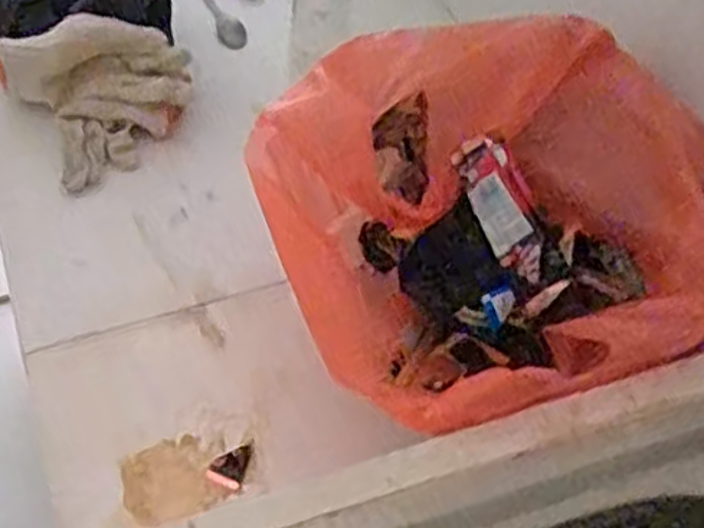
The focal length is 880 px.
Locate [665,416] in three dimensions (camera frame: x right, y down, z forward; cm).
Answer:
(17.3, 8.4, 51.1)

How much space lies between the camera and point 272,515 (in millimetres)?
453

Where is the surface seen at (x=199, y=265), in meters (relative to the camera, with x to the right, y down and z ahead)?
(-0.128, 0.001, 0.727)

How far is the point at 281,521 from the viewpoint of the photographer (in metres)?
0.45

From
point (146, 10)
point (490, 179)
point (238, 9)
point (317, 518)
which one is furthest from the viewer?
point (238, 9)

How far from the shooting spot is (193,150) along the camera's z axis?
2.501 feet

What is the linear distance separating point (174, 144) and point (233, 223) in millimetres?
108

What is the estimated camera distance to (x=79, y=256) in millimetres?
752

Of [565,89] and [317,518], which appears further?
[565,89]

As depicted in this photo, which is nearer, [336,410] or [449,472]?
[449,472]

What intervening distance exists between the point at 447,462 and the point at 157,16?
542 mm

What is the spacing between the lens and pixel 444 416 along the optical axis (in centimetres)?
49.6

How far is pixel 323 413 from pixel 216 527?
11.06 inches

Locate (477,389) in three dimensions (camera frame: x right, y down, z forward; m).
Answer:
(0.068, 0.069, 0.495)

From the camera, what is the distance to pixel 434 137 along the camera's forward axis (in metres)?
0.57

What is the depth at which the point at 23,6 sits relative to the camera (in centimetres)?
83.1

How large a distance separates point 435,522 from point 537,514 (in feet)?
0.18

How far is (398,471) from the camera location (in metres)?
0.47

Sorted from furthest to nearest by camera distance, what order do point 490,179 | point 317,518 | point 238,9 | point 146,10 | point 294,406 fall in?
point 238,9 > point 146,10 > point 294,406 > point 490,179 > point 317,518

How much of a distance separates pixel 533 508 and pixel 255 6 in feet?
2.00

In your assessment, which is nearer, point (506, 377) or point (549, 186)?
point (506, 377)

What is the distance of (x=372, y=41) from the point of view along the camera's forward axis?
23.96 inches

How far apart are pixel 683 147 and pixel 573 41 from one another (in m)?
0.11
